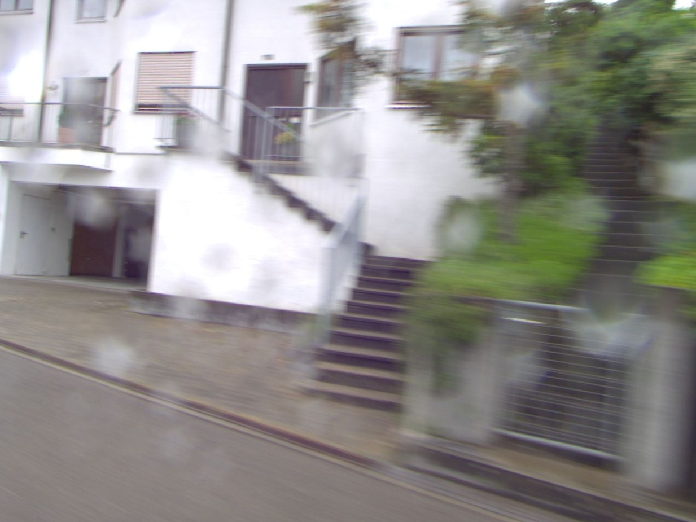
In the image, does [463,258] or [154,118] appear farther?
[154,118]

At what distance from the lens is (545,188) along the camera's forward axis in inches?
321

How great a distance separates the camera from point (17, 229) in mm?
13212

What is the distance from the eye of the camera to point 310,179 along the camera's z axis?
9737 millimetres

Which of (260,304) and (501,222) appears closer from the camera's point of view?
(501,222)

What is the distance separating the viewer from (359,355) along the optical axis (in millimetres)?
6113

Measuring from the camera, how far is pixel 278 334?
8094mm

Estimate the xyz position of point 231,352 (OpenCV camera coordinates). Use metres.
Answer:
(-1.43, 1.08, 6.69)

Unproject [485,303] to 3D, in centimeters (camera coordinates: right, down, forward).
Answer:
(96, 29, 409)

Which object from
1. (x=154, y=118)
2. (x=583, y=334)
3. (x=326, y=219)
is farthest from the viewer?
(x=154, y=118)

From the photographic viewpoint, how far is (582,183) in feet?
29.5

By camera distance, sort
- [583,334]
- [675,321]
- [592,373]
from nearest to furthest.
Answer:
[675,321] < [592,373] < [583,334]

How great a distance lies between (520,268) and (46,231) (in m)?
13.0

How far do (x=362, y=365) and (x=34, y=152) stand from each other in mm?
10096

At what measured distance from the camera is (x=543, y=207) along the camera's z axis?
7.53 metres

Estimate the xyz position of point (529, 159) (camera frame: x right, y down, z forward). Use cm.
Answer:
(233, -128, 757)

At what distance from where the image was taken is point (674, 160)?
315 inches

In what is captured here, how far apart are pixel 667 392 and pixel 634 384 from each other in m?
0.19

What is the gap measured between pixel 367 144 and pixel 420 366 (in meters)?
5.92

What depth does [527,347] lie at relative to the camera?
448 cm

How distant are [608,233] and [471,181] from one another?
269 centimetres

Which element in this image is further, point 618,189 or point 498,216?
point 618,189

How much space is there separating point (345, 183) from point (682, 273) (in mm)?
5942
